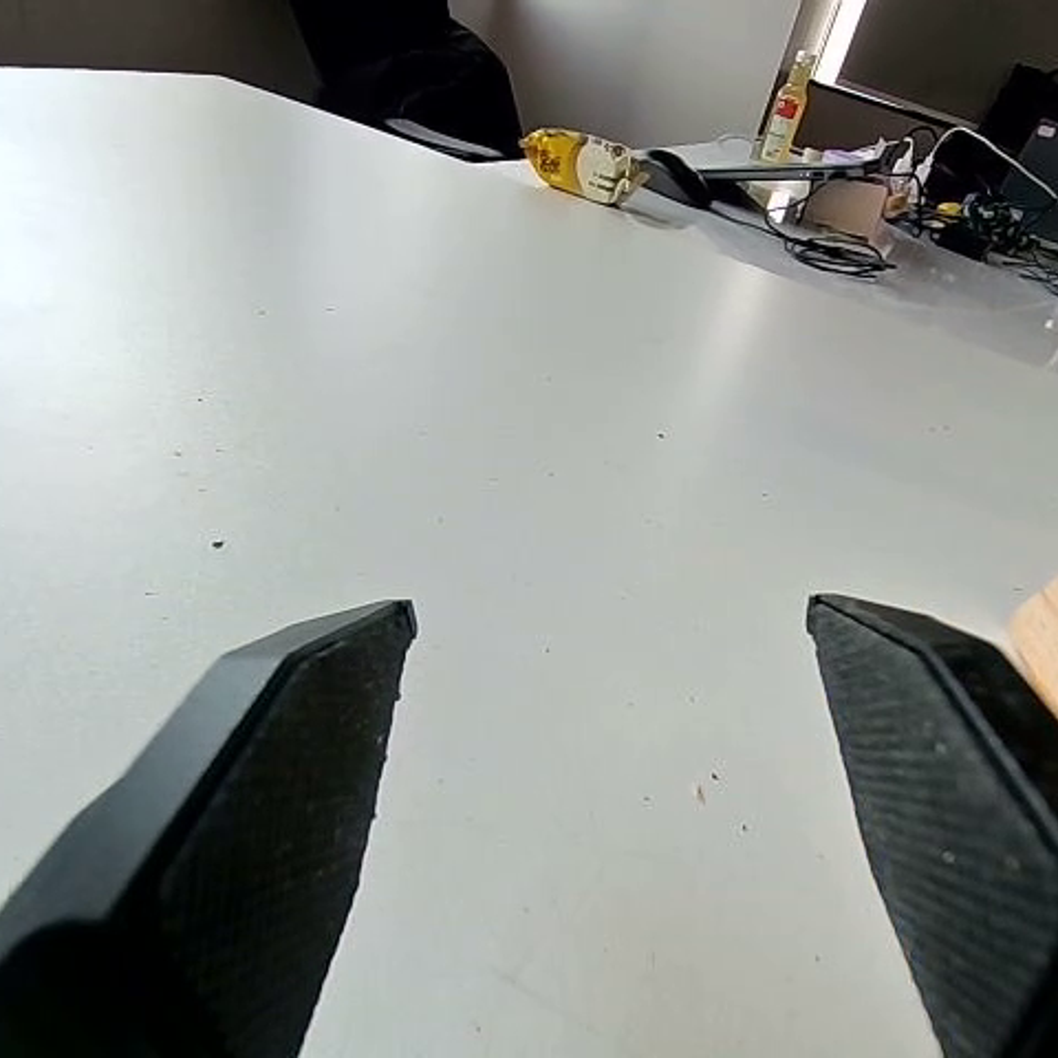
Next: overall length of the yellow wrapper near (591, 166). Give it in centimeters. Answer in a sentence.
The estimated length of the yellow wrapper near (591, 166) is 10.6 cm.
